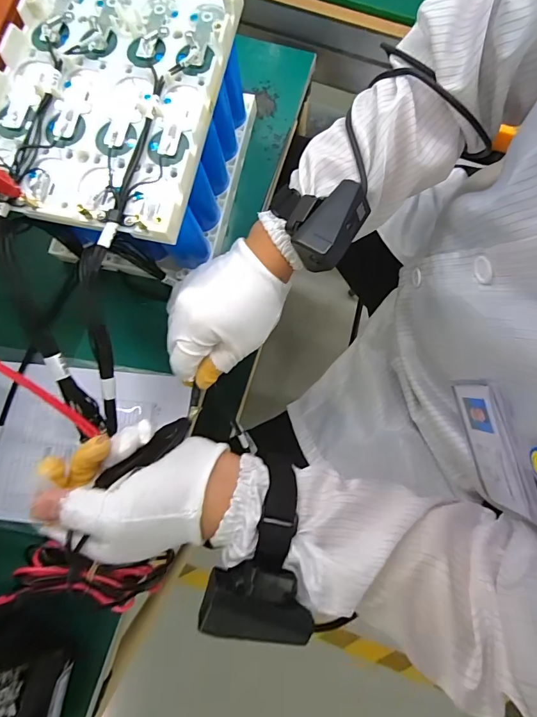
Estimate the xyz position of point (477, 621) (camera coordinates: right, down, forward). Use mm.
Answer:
(133, 160, 274)

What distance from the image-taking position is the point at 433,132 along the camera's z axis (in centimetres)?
27.4

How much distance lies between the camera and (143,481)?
276 mm

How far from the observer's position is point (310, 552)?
0.28 metres

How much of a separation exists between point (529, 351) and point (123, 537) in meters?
0.27

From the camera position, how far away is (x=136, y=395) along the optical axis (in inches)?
16.87

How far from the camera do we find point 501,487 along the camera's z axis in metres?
0.31

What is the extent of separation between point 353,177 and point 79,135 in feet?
0.72

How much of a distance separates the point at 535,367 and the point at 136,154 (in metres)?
0.31

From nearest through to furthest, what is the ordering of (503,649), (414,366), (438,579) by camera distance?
1. (503,649)
2. (438,579)
3. (414,366)

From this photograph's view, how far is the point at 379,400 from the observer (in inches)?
17.95

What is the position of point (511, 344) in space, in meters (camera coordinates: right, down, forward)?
(0.155, -0.012, 0.245)

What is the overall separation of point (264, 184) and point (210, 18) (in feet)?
0.62

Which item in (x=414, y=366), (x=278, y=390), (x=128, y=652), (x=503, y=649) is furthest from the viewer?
(x=278, y=390)

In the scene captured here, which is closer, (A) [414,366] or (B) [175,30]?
(B) [175,30]

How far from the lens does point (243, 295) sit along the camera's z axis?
0.30 m

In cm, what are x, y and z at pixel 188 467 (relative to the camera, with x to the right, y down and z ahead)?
(-5.4, 7.0, 29.1)

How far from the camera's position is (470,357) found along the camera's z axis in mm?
298

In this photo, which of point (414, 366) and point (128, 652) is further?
point (128, 652)

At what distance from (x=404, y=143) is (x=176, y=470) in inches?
11.50

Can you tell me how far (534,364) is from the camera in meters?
0.23

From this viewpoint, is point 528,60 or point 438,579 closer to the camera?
point 528,60

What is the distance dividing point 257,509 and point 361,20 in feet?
1.77
